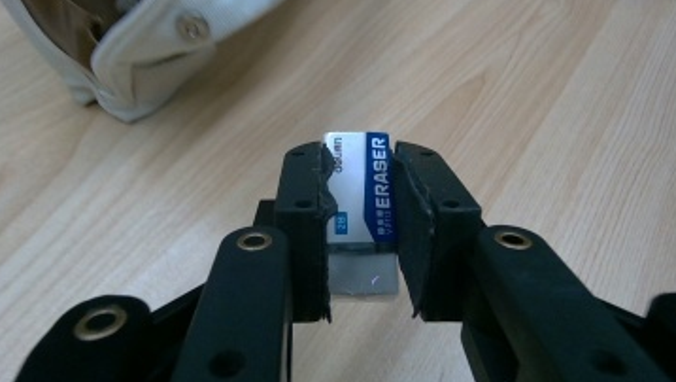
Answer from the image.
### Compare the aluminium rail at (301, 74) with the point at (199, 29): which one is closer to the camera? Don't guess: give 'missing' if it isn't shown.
missing

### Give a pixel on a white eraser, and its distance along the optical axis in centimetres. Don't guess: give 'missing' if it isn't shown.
(363, 193), 10.9 cm

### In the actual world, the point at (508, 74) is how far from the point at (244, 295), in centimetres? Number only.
21.3

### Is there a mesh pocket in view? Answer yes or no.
No

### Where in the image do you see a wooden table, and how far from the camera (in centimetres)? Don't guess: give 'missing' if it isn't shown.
(542, 84), 22.5 cm

